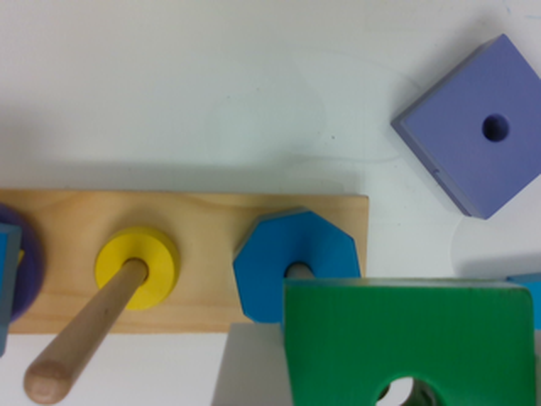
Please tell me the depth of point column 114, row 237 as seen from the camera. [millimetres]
291mm
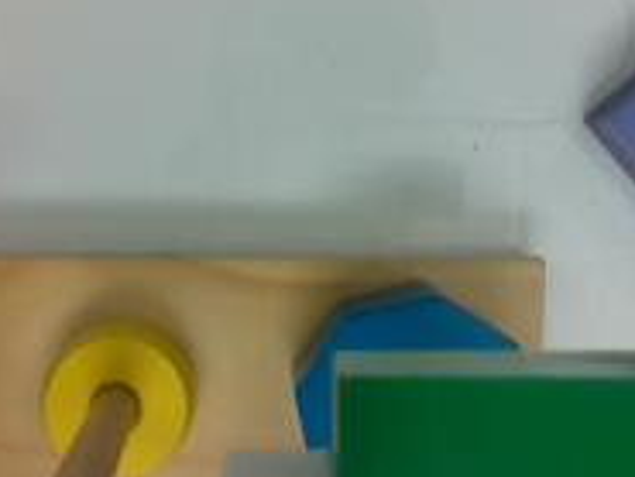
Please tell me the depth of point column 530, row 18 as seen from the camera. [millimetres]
354mm
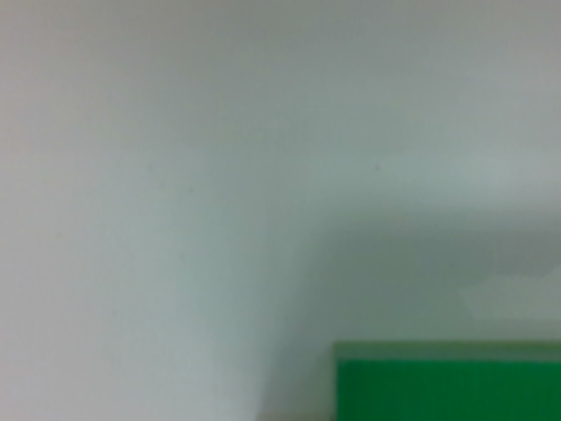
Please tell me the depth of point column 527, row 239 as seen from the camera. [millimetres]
147mm
